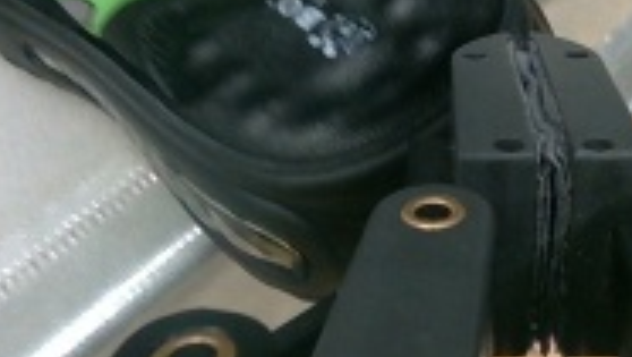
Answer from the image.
1. Estimate the camera's range to pixel x=494, y=144. Give it in inches. Leave out the unit.
3.4
2. How far from the camera would you say pixel x=18, y=79 is? Give it in inches. Leave out the unit.
7.2
3. What depth would a depth sensor at the camera report for pixel x=524, y=178? Give it in inches. Leave out the unit.
3.3
4. How far is pixel x=73, y=28 from where the picture was taken? Give it in inches. Leave out the unit.
5.8
